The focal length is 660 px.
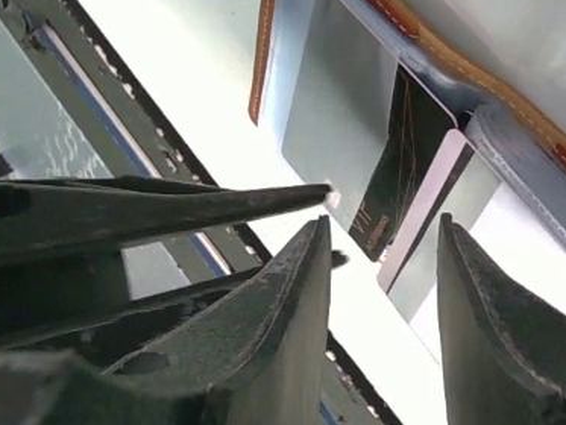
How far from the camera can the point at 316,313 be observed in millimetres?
115

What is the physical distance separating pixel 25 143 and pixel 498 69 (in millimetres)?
626

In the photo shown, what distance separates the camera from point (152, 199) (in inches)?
6.92

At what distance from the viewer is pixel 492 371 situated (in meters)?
0.07

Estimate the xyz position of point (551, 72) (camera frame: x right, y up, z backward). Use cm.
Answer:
(5.9, 3.1, -13.5)

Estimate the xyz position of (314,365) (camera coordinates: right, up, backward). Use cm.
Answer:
(0.6, -2.6, -11.4)

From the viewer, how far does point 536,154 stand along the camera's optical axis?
0.14 meters

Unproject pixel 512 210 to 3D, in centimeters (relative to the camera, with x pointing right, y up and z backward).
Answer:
(5.3, 0.0, -14.7)

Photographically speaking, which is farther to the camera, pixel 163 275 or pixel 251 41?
pixel 163 275

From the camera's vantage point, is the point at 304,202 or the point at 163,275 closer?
the point at 304,202

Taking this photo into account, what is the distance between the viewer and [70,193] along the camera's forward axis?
0.17 metres

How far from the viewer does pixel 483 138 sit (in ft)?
0.49

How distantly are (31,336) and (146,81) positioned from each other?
200mm

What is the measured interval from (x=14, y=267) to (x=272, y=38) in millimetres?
96

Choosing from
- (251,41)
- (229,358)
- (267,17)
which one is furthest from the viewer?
(251,41)

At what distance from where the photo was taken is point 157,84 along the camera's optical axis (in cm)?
33.5

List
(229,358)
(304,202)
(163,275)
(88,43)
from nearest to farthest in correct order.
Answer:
(229,358), (304,202), (88,43), (163,275)

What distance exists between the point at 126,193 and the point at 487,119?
93mm

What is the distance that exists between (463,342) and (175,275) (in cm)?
39.4

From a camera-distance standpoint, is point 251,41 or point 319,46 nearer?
point 319,46

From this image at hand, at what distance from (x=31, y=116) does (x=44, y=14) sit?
200mm

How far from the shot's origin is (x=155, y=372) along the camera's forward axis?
72 mm

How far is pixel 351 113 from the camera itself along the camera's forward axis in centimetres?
18.8
